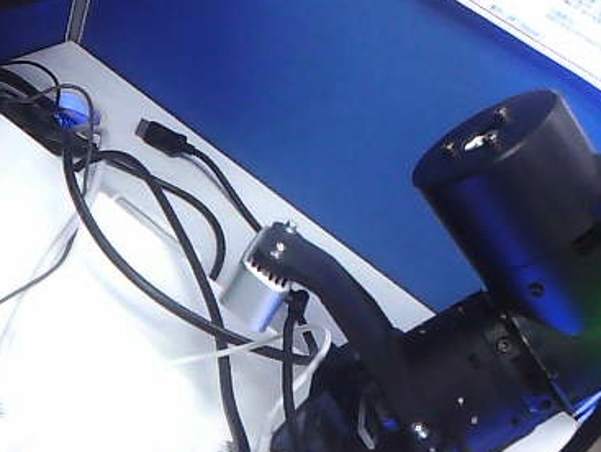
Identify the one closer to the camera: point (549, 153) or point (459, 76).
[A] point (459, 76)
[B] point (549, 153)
B
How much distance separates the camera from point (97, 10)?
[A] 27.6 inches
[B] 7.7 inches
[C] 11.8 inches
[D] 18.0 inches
A
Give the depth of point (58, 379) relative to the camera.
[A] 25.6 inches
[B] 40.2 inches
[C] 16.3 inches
C
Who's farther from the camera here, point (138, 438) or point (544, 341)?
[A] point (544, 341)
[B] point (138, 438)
B
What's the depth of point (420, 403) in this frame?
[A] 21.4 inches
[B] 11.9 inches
B
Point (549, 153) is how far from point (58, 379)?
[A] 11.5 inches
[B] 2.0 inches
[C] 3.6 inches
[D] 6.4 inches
A
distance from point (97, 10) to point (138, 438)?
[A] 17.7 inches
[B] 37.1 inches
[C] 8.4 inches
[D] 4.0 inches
A
